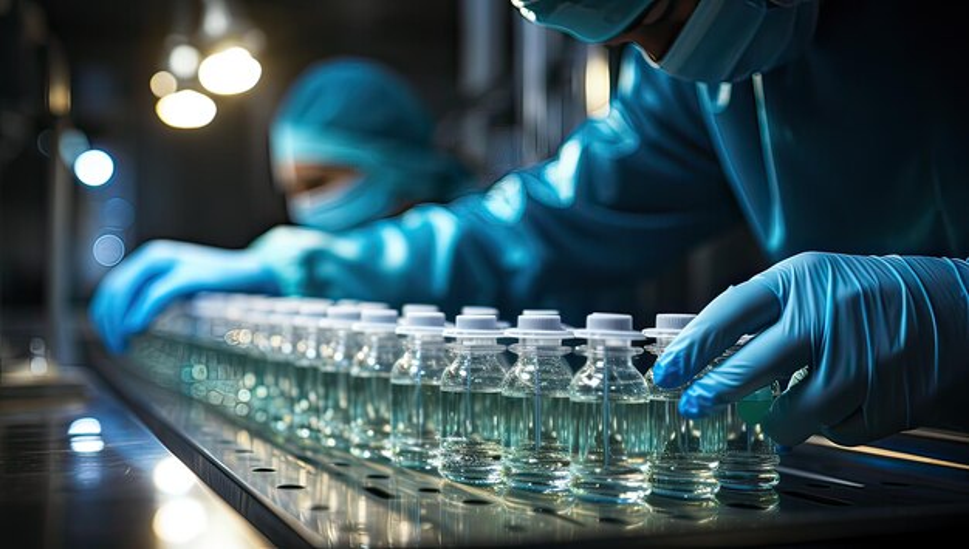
> What's the depth of the blue surgical mask at 342,204 in this frame? Measure in centimetres.
205.9
> Could you check if the glass vial at 678,433 is closer to the camera than 200 centimetres?
Yep
> Based on this photo, what's the distance between the white vial cap at 609,327 and the glass vial at 678,433? Measure in centimetres.
6.9
